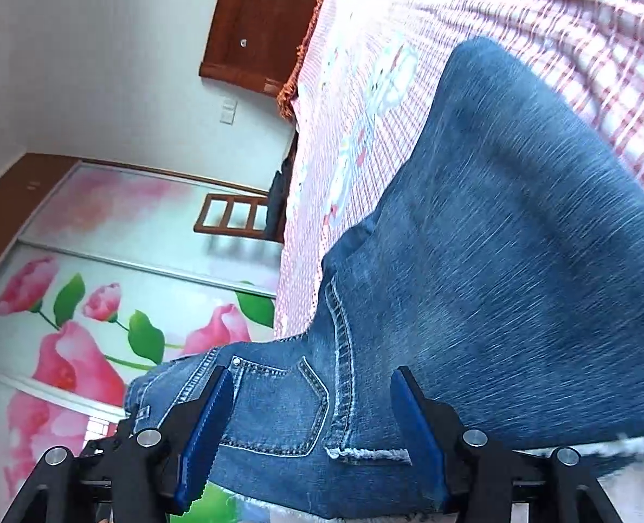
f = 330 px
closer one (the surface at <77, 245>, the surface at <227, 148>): The surface at <77, 245>
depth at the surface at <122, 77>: 5.5 feet
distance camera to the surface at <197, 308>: 5.3 feet
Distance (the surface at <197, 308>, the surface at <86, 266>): 2.3 feet
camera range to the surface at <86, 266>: 5.0 feet
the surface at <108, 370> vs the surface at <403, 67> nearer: The surface at <403, 67>
